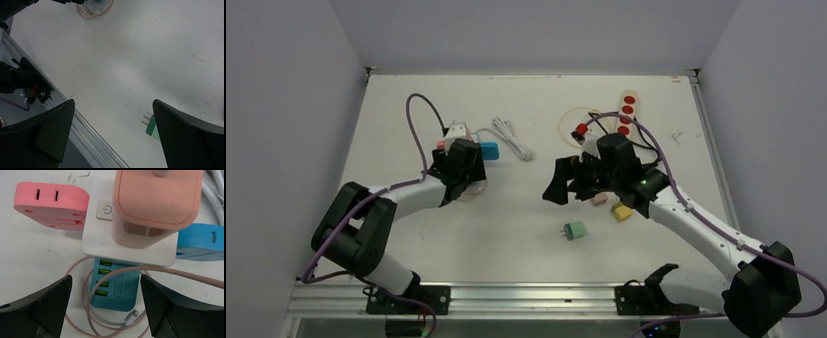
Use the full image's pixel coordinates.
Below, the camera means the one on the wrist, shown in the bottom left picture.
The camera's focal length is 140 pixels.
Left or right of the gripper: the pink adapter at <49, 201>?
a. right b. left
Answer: b. left
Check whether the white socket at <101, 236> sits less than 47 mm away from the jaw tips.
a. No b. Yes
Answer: a. No
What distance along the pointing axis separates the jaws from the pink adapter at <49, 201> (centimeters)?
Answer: 0.6 cm
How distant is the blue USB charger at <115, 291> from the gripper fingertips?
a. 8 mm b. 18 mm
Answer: b. 18 mm
